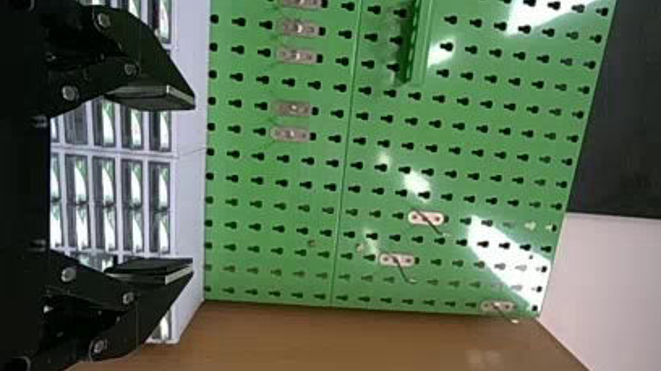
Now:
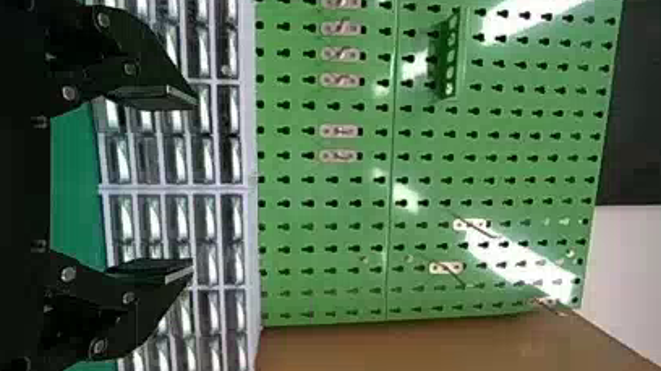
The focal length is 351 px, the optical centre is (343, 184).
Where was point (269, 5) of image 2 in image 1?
out of view
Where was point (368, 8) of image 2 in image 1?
out of view
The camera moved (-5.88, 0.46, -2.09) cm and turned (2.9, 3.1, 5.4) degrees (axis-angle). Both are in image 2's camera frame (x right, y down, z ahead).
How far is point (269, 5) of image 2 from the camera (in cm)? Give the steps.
In image 1: out of view, so can't triangulate
Depth ≈ 73.9 cm
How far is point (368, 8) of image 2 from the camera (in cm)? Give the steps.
In image 1: out of view, so can't triangulate
Depth ≈ 76.4 cm
